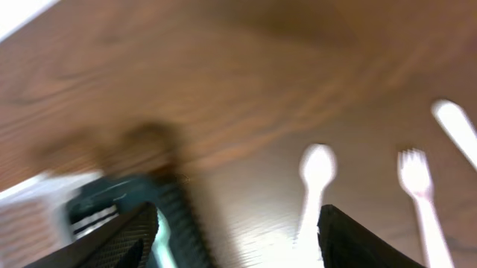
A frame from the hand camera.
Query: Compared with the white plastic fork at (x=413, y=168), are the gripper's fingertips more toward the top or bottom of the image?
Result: Bottom.
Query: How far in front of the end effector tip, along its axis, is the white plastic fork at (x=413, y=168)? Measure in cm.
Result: Roughly 17 cm.
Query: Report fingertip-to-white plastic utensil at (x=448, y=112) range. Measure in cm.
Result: Roughly 30 cm.
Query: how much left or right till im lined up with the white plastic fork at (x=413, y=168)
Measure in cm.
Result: Right: 20 cm.
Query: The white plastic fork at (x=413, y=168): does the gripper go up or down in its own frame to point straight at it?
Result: Down.
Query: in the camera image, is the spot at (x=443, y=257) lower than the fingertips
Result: Yes.
